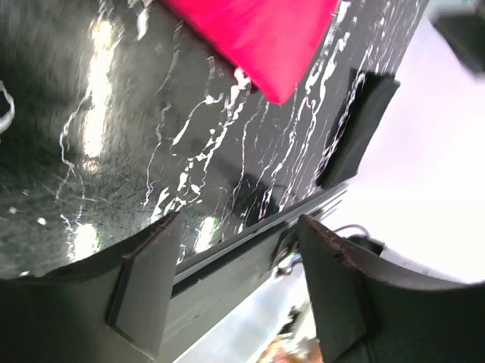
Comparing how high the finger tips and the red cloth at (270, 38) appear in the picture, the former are lower.
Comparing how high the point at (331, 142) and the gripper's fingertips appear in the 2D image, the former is higher.
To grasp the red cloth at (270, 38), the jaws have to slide right.
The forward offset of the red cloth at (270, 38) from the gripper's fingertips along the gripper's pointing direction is 9.7cm.
